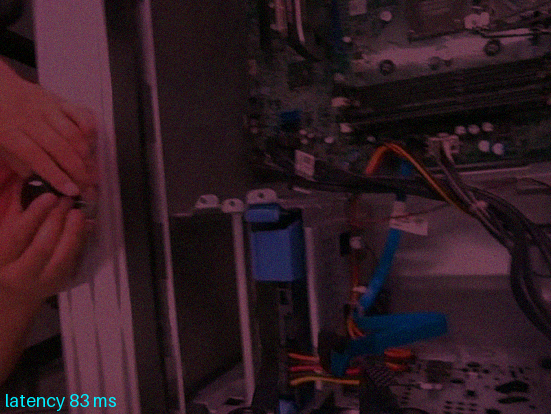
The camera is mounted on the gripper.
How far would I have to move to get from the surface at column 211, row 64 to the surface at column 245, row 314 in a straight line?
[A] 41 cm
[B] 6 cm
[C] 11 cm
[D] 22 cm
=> D
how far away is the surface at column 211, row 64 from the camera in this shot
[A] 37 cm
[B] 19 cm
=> A
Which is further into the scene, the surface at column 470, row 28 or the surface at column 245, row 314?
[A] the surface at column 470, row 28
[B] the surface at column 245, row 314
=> A
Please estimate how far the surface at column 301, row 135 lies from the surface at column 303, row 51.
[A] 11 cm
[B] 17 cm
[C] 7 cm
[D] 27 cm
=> C
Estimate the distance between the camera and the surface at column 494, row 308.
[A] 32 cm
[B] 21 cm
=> A
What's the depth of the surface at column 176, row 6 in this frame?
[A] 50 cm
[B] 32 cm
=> B
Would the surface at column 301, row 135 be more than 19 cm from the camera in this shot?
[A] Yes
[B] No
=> A
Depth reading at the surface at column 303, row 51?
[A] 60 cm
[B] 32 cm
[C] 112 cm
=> B
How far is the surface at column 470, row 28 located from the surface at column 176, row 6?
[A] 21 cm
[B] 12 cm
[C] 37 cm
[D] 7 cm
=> A
